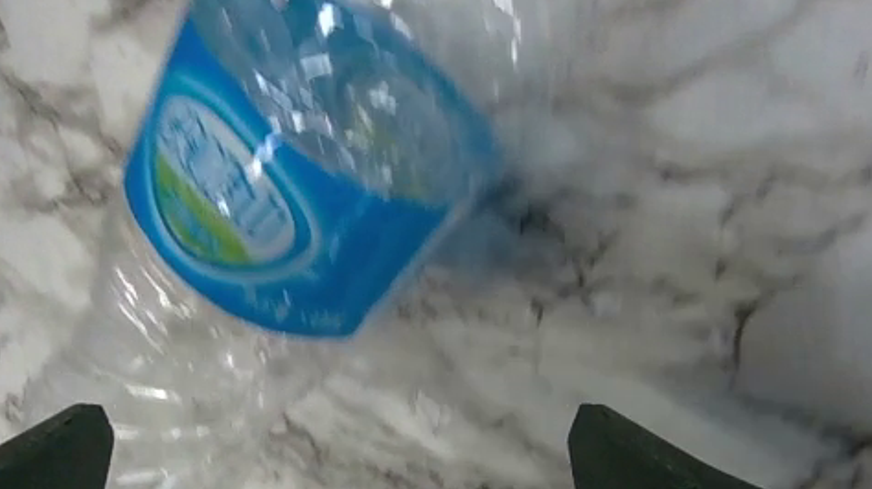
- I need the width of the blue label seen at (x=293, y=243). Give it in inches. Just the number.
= 2.2
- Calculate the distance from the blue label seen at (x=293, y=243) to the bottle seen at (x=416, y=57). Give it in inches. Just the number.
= 1.5
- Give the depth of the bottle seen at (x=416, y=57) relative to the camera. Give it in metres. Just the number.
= 0.135
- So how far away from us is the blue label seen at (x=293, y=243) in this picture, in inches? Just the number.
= 5.3
